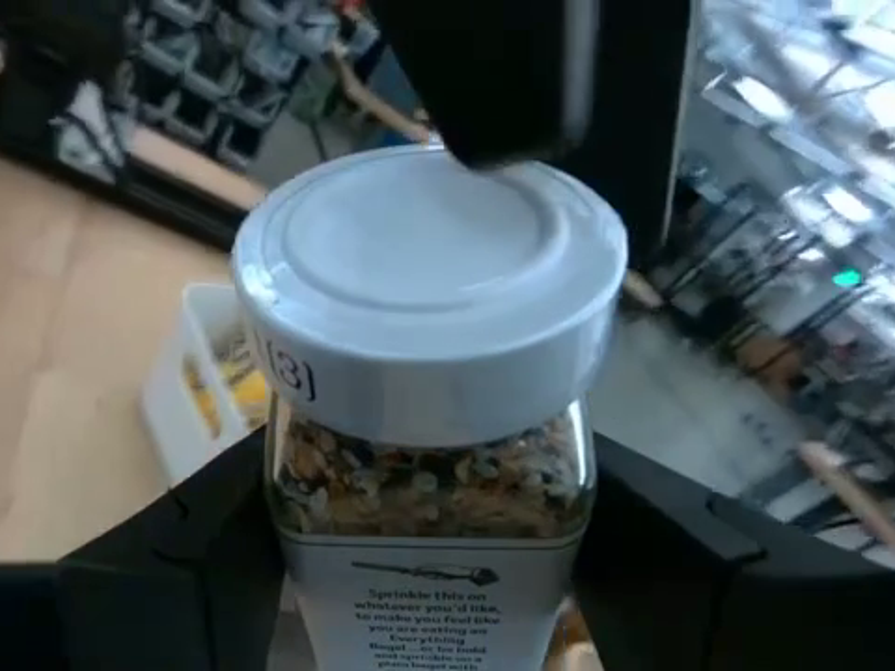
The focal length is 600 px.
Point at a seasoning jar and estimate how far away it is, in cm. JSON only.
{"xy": [431, 271], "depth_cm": 6.7}
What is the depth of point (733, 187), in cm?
420.2
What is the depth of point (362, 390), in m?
0.06
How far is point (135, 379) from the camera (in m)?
0.39
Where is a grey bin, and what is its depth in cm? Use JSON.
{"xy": [269, 58], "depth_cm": 202.5}
